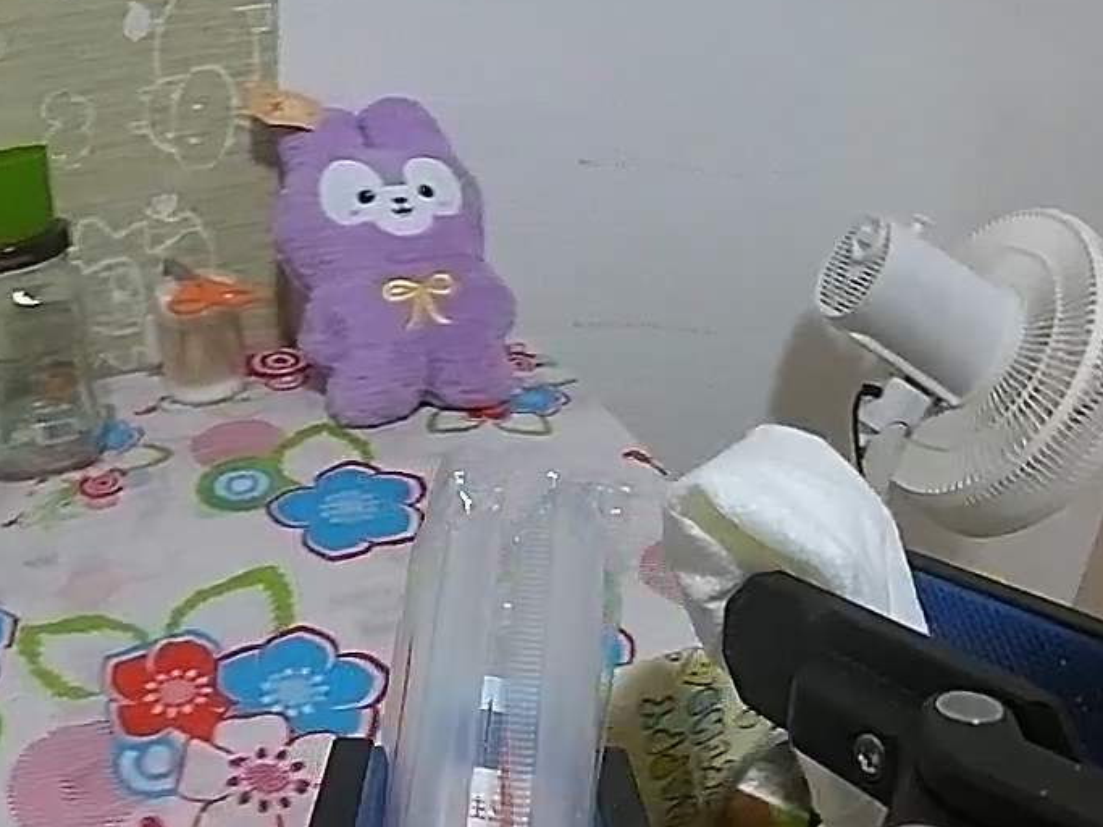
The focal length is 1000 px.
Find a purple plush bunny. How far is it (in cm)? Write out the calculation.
Pixel: (381, 217)
Endpoints: (297, 285), (483, 239)
Size in the image = √((483 - 297)² + (285 - 239)²) = 192 px
Real size ≈ 12.2 cm
Distance = focal length · real size / size in the image = 1000 · 12.2 / 192 = 63.5 cm
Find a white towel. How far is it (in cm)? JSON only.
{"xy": [777, 501], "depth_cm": 12.2}
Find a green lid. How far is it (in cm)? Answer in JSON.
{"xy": [5, 181], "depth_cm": 48.2}
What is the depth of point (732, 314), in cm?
86.0
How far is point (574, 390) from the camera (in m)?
0.658
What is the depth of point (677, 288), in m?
0.827
